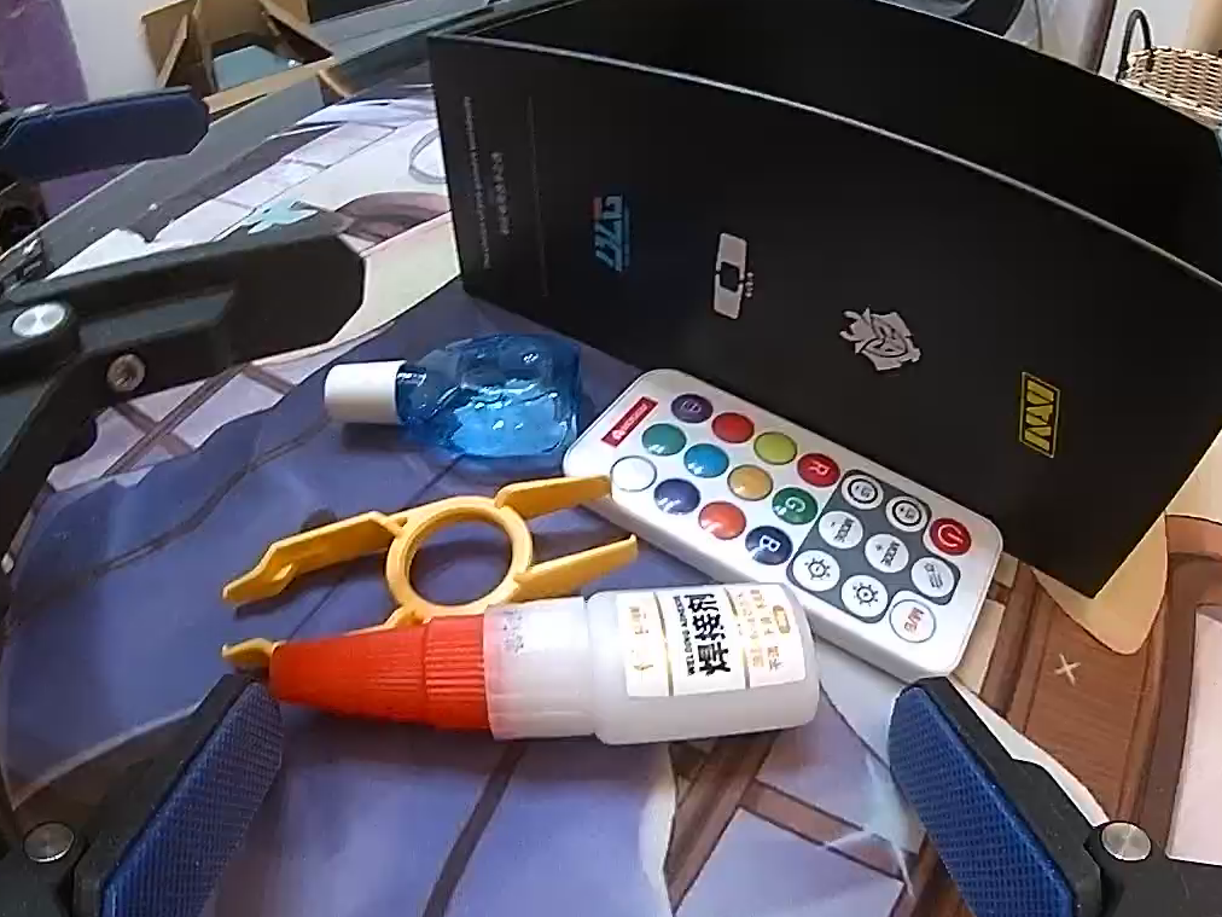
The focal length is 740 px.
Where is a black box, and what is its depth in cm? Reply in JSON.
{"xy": [950, 250], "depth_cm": 10.7}
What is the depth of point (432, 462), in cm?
15.8
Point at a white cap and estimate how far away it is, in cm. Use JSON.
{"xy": [360, 392], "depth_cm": 15.4}
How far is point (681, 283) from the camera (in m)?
0.148
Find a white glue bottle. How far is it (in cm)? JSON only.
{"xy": [696, 659], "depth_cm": 10.3}
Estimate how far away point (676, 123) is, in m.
0.123
